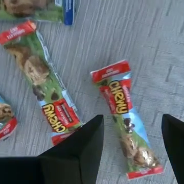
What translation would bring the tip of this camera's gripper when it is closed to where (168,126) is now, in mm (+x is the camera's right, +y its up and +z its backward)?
(15, 0, 21)

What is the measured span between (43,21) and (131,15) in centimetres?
9.3

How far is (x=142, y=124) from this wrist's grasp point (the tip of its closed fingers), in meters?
0.072

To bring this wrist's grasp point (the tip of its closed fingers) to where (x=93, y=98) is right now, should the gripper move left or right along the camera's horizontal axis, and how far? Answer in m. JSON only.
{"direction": "left", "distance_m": 0.024}

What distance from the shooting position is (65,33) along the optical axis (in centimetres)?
18.4

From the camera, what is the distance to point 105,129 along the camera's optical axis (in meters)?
0.191

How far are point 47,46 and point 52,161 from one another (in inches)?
6.51

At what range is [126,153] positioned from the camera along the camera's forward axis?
0.559 ft

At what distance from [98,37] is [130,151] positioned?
0.125 m

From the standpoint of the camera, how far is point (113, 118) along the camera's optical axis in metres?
0.171

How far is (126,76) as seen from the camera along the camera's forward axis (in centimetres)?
16.1

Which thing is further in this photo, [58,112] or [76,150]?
[58,112]

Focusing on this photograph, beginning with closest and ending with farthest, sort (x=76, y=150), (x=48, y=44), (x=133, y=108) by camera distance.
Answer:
(x=76, y=150) → (x=133, y=108) → (x=48, y=44)

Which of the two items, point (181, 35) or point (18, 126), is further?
point (18, 126)

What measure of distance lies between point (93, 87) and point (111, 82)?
0.093 ft

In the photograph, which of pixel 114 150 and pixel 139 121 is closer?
pixel 139 121

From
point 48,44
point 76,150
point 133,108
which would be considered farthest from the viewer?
point 48,44

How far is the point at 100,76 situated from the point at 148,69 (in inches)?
2.13

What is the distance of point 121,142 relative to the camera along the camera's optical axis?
0.170m

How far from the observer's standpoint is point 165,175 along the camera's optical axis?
0.189 m

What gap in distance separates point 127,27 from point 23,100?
14.1 centimetres

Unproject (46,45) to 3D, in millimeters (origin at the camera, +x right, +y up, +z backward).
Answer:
(-48, 51, -188)

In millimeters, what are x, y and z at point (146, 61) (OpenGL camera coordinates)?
(61, 34, -177)

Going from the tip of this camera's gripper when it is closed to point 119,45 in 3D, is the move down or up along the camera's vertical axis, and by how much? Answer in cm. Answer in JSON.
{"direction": "up", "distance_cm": 7.0}

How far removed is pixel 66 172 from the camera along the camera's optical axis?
48 mm

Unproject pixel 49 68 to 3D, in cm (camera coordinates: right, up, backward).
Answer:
(-4.2, 2.4, -17.6)

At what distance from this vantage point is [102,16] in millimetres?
177
